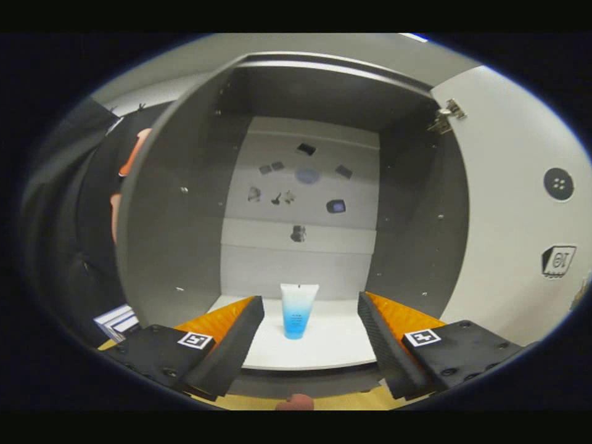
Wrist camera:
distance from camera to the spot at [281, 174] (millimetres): 473
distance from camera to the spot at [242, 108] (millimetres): 379
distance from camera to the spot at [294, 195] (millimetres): 476
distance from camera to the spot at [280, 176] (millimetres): 473
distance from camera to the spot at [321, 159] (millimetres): 478
